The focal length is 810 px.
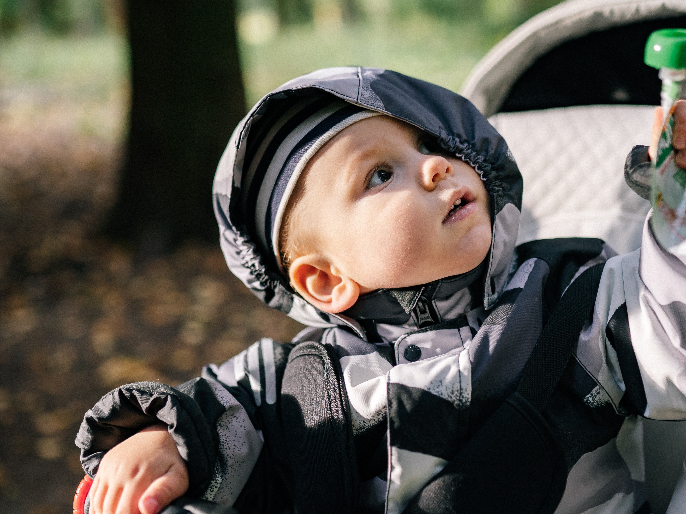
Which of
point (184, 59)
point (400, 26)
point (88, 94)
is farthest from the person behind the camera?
point (400, 26)

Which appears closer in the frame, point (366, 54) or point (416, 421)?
point (416, 421)

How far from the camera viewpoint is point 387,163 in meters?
1.40

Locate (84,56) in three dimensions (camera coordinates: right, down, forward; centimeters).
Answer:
(-530, -410, 1703)

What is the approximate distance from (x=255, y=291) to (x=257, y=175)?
0.28 m

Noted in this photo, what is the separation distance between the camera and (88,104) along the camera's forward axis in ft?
39.6

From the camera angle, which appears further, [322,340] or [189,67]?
[189,67]

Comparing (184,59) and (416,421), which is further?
(184,59)

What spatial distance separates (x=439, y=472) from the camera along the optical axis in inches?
50.6

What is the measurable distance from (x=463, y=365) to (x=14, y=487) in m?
2.52

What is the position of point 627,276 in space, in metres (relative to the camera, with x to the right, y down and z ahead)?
(0.47, 0.03, 1.31)

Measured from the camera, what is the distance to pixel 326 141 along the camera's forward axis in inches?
55.8

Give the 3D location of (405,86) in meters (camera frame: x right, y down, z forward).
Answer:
(0.12, -0.31, 1.50)

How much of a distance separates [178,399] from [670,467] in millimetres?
956

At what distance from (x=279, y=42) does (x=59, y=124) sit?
834 cm

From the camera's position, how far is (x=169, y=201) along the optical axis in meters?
5.16

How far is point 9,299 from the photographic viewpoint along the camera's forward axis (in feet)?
15.8

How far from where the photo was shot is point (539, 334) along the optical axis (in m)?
1.37

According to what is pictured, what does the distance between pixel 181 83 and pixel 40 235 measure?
1.61m

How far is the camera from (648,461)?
5.20 feet

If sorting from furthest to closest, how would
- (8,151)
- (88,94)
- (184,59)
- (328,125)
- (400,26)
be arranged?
(400,26) → (88,94) → (8,151) → (184,59) → (328,125)

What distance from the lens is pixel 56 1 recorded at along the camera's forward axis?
26.4 meters

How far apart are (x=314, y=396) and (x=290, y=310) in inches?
10.7
